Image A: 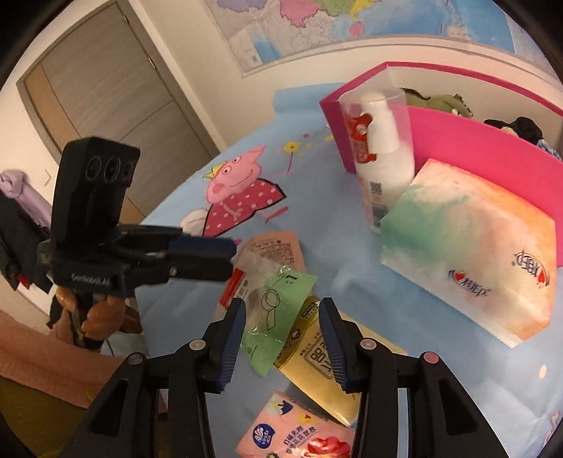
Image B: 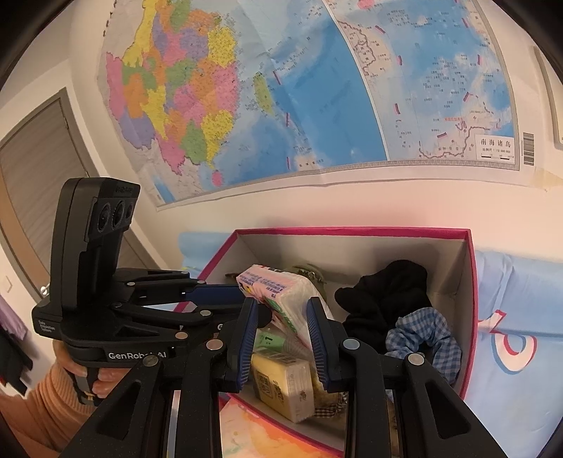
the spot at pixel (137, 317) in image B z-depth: 101 mm.
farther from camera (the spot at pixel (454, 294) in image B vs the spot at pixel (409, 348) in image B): The spot at pixel (454, 294) in image B.
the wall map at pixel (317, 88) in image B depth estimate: 158 mm.
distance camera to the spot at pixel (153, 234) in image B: 1042 mm.
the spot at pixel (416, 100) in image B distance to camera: 117 mm.
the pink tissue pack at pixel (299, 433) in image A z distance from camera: 85 mm.
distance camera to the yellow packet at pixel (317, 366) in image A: 112 mm.
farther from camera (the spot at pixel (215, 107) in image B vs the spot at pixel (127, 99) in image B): The spot at pixel (127, 99) in image B.
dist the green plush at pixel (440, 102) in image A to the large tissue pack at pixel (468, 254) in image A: 211 mm.
